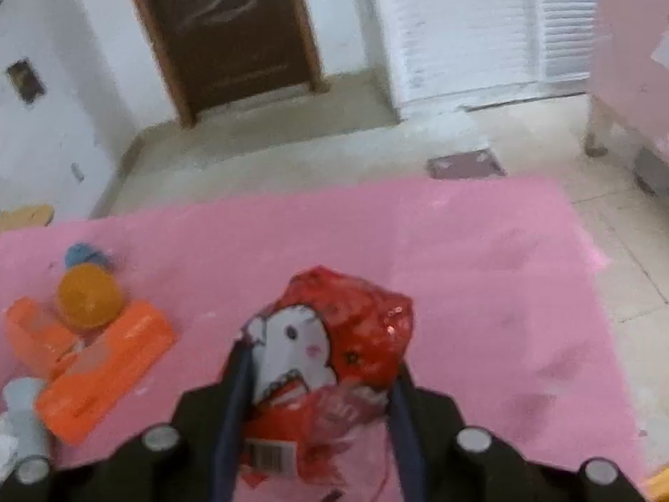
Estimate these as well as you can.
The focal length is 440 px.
If a marble started at the orange box @ (74, 404) and rolled straight toward the right edge of the photo, would it cross the photo's centre line?
yes
If you stood in front of the camera facing into its lens, which hand would be on the side of the orange box @ (74, 404): left or right?
right
